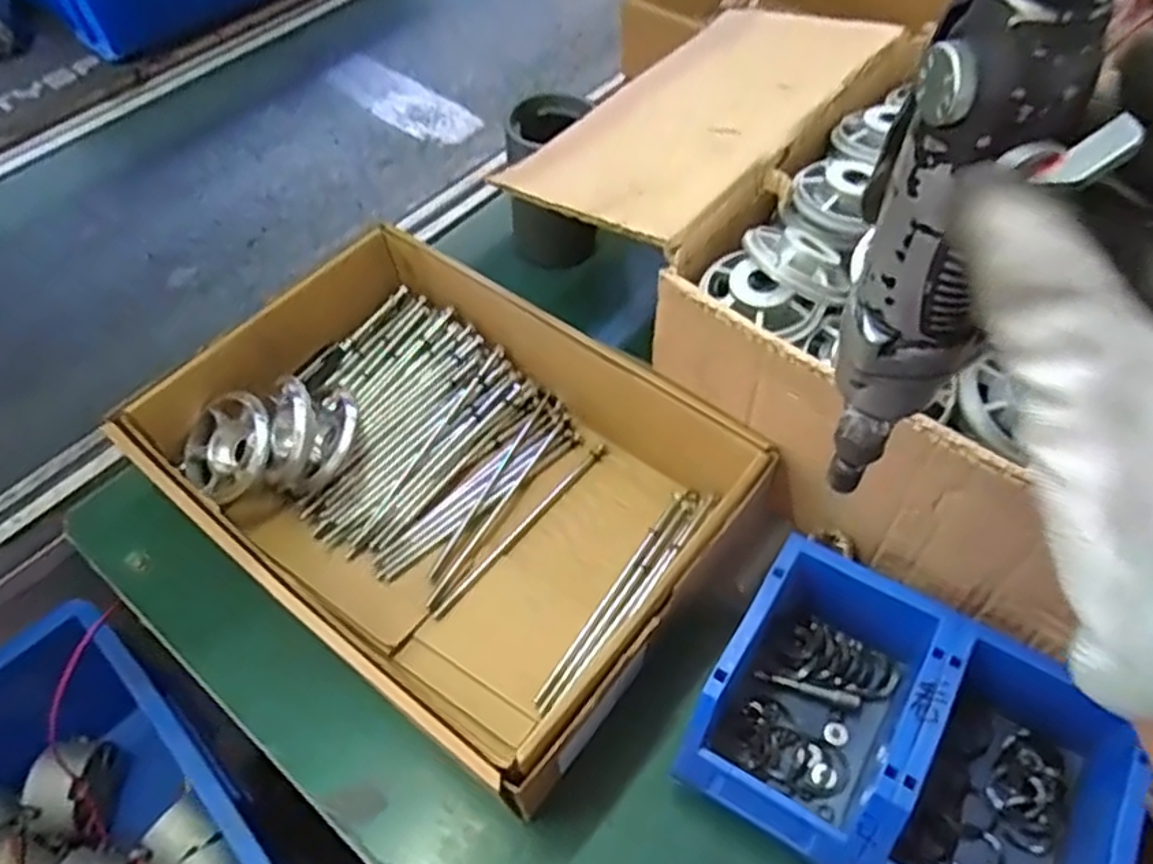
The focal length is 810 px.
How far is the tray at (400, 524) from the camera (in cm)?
56.9
